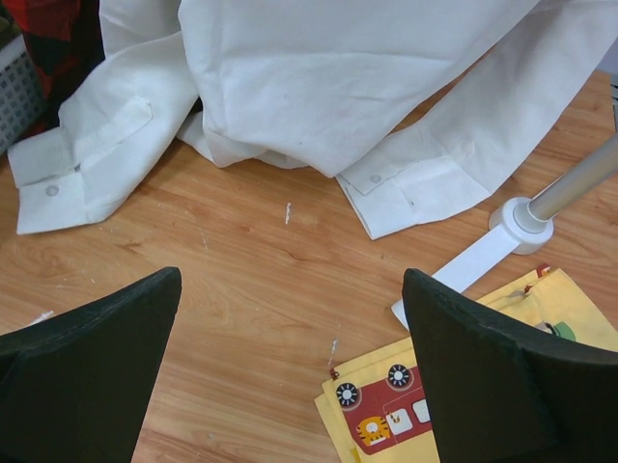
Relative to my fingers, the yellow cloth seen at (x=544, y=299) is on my right.
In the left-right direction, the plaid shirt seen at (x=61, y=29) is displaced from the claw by 203 millimeters to the left.
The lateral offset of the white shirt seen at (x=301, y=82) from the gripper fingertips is 3 millimeters to the right.
